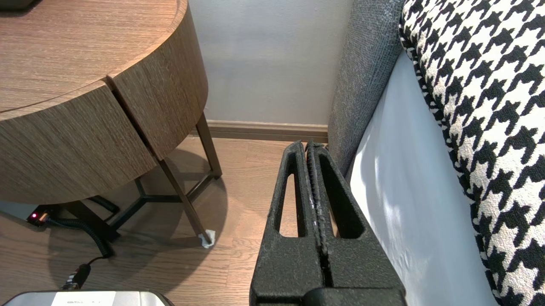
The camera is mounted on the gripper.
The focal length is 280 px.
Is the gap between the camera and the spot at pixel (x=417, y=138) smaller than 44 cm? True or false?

true

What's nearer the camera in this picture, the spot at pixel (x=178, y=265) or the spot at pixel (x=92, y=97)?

spot at pixel (x=92, y=97)

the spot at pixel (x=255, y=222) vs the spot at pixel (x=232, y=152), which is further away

spot at pixel (x=232, y=152)

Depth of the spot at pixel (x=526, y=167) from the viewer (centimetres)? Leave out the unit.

13.0

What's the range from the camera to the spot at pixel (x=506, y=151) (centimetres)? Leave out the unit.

14.1

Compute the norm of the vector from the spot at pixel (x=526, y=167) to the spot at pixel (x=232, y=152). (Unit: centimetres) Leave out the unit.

85.9

